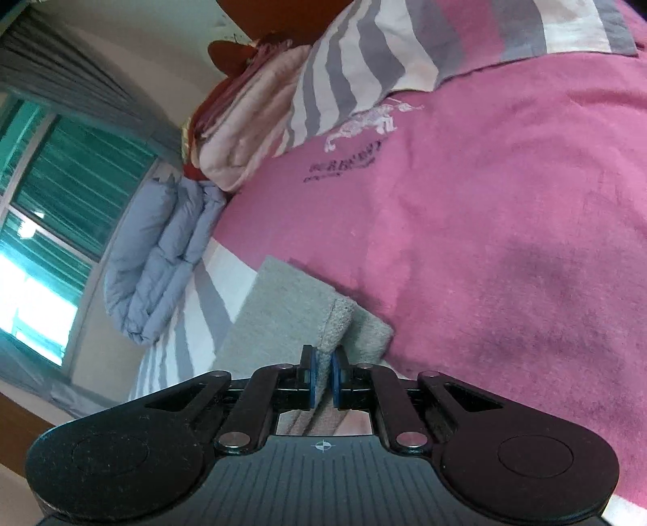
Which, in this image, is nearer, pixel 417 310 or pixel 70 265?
pixel 417 310

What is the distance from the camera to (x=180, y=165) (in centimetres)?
146.0

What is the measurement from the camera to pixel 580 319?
80 mm

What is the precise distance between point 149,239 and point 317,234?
0.687 metres

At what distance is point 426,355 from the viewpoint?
0.128 metres

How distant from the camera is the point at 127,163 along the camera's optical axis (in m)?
1.422

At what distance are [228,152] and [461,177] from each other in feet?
2.359

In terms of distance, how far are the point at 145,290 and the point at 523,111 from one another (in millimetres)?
927

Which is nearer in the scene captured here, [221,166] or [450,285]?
[450,285]

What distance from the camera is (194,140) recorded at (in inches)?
27.90

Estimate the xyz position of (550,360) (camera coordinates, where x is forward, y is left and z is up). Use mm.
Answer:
(83, -81, -28)

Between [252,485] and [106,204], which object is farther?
[106,204]

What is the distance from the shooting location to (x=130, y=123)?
1.238m

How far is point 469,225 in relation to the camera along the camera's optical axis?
0.473 feet

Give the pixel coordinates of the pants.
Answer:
(283, 308)

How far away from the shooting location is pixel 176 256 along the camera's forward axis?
79.5cm

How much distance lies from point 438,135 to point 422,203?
0.238 ft

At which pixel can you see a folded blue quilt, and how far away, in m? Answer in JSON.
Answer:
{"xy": [158, 259], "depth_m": 0.781}

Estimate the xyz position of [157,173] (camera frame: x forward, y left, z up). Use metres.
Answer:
(1.498, 0.975, 0.635)
